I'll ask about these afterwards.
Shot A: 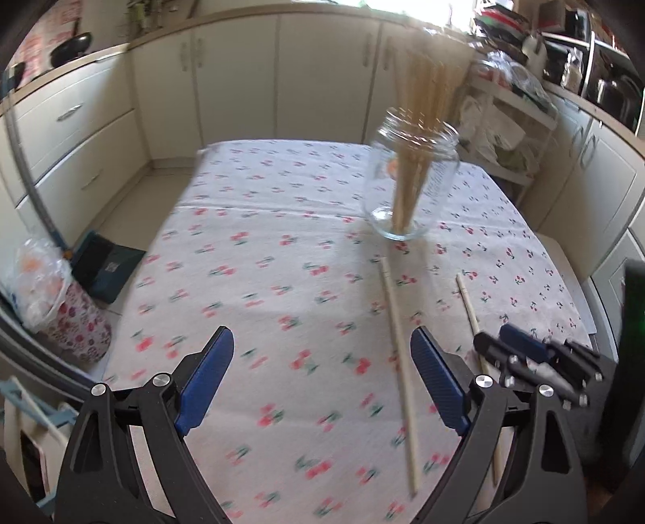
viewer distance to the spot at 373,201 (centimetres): 23.2
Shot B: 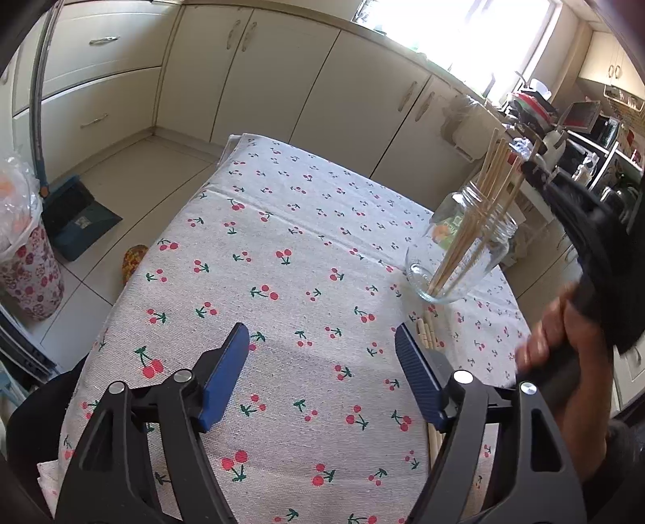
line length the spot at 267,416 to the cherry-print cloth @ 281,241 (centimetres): 14.0
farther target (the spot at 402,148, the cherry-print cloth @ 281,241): spot at 402,148
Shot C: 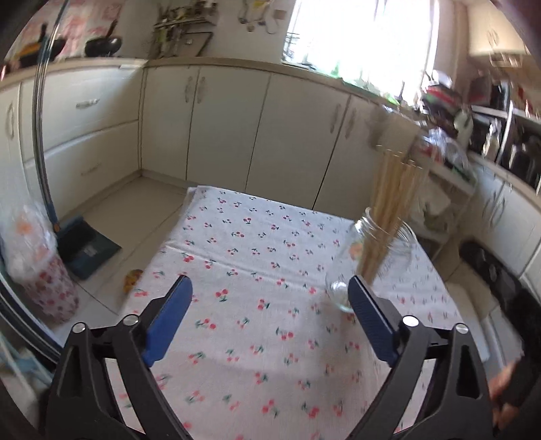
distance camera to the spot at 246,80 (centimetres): 81.7
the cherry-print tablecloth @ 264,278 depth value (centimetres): 25.6
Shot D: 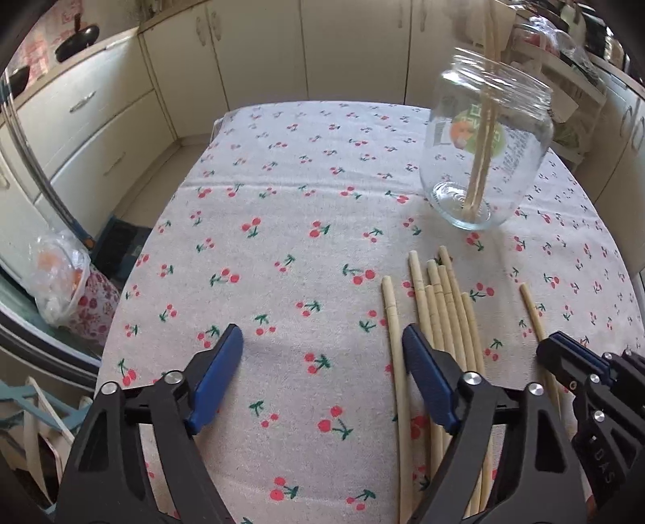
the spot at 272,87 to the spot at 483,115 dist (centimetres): 98.7
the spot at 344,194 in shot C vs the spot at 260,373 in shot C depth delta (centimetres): 85.8
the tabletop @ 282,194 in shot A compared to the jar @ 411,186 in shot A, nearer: jar
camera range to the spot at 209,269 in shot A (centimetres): 20.1
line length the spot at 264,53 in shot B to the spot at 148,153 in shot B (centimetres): 68.7
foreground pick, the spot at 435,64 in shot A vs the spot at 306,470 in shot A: spot at 306,470 in shot A
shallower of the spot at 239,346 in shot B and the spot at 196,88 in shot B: spot at 239,346 in shot B
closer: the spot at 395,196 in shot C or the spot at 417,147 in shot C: spot at 395,196 in shot C
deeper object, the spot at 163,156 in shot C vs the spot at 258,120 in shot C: spot at 163,156 in shot C
